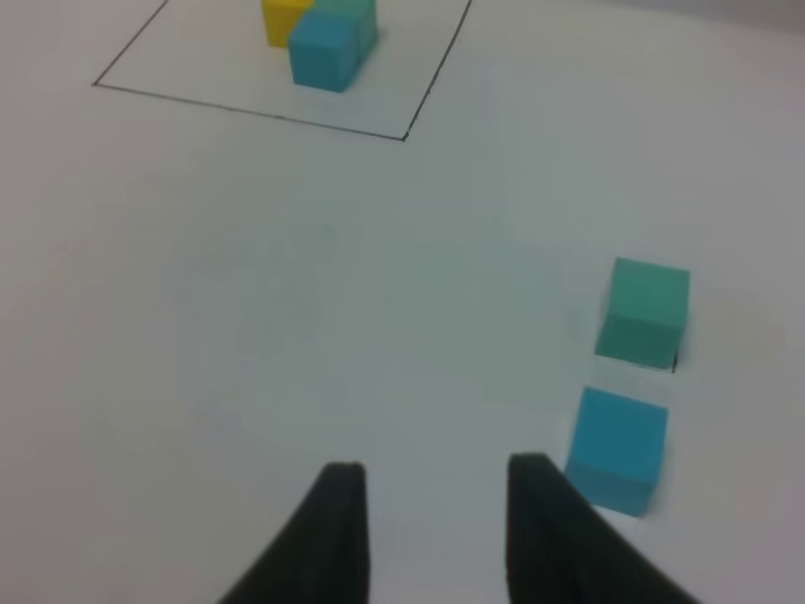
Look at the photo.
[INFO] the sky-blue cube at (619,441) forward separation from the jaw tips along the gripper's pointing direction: 0.188 m
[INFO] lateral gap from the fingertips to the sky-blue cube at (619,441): Right: 0.098 m
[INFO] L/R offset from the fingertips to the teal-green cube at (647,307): Right: 0.127 m
